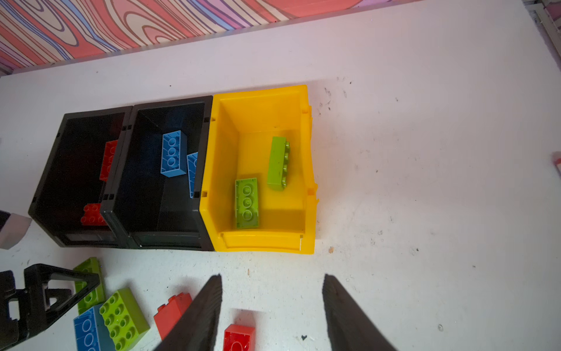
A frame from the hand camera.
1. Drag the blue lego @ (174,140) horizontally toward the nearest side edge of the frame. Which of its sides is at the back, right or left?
right
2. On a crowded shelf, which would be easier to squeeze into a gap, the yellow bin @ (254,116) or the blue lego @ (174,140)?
the blue lego
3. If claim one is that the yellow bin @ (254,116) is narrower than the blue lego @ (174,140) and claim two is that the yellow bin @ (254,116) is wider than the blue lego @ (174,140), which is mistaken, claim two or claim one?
claim one
